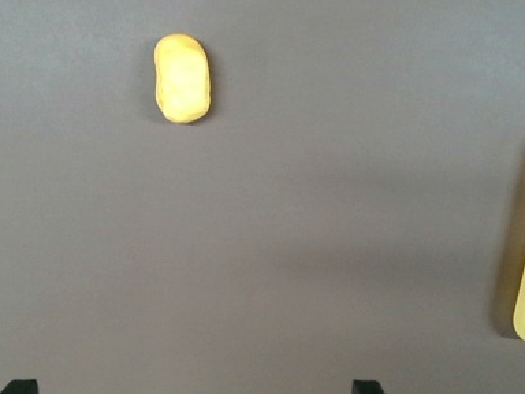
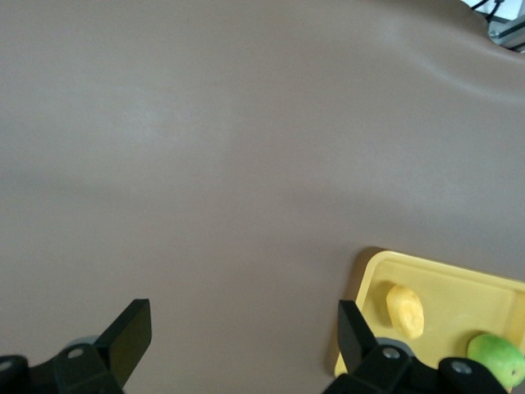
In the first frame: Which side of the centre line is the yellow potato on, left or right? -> left
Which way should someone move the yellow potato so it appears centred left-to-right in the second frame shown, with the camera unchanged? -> left
